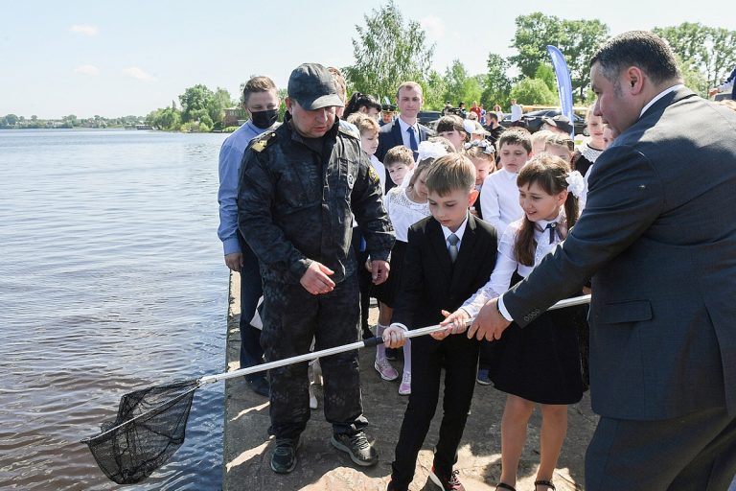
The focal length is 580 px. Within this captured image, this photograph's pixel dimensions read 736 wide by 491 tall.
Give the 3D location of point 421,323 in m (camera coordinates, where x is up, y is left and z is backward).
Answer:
(-0.41, -0.28, -3.05)

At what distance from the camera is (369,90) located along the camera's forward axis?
42531 mm

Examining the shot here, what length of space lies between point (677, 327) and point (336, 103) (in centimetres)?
199

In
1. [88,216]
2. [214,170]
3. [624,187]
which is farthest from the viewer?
[214,170]

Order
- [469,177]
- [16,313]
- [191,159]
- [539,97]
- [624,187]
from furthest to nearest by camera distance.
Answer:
[539,97]
[191,159]
[16,313]
[469,177]
[624,187]

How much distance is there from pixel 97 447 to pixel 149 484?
1.52 metres

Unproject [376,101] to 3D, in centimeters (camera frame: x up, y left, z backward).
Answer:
(167, -9, -673)

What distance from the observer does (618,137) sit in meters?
2.03

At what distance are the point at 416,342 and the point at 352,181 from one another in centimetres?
101

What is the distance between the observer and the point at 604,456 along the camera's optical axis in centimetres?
207

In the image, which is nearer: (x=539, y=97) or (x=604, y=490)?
(x=604, y=490)

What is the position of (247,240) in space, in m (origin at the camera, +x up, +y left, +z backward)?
(0.03, 0.66, -3.17)

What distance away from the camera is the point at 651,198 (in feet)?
6.15

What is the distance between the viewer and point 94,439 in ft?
8.73

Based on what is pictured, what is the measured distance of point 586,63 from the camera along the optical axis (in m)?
79.9

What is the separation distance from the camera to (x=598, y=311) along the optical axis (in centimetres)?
213

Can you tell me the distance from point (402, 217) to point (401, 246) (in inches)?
8.8

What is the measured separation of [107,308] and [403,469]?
666 centimetres

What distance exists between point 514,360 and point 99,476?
317 cm

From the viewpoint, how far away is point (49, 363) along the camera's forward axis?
6.31 meters

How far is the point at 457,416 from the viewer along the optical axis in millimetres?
2961

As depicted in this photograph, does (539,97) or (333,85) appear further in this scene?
(539,97)

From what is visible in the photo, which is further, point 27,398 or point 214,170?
point 214,170
